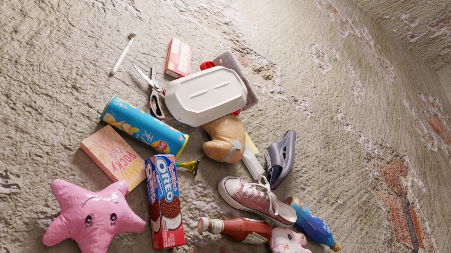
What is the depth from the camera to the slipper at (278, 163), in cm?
103.3
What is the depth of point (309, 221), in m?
0.946
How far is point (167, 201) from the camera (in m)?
0.706
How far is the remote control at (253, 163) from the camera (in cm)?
100.2
